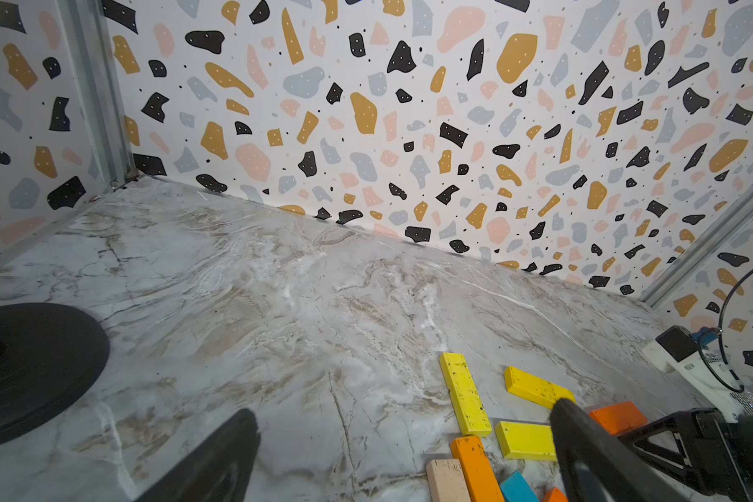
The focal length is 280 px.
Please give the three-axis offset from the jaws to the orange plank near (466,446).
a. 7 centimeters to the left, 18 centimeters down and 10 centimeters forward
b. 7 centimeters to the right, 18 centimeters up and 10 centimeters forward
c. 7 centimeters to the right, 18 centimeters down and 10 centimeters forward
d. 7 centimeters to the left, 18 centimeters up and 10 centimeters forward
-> c.
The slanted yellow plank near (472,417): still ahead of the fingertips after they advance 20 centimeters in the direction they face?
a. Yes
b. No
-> b.
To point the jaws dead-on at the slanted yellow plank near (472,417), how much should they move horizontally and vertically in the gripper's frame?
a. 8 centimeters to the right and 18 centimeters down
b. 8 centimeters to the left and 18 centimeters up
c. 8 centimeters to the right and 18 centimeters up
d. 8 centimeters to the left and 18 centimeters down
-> a.
